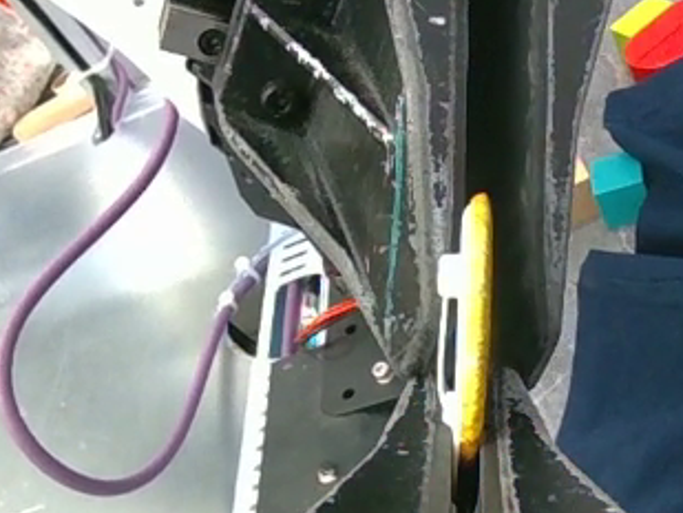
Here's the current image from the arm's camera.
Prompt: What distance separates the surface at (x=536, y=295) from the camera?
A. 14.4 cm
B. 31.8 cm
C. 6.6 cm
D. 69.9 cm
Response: A. 14.4 cm

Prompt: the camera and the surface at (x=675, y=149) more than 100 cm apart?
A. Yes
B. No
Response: B. No

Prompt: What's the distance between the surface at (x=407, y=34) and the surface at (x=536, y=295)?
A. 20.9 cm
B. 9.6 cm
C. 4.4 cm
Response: C. 4.4 cm

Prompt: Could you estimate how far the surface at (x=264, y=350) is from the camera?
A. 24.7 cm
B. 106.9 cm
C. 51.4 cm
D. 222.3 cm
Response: C. 51.4 cm

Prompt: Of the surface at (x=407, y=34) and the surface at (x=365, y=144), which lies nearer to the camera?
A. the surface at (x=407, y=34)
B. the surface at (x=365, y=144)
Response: A. the surface at (x=407, y=34)

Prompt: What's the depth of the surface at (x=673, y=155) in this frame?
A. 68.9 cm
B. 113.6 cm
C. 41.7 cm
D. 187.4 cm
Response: C. 41.7 cm

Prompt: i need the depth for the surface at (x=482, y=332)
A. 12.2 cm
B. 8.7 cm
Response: A. 12.2 cm

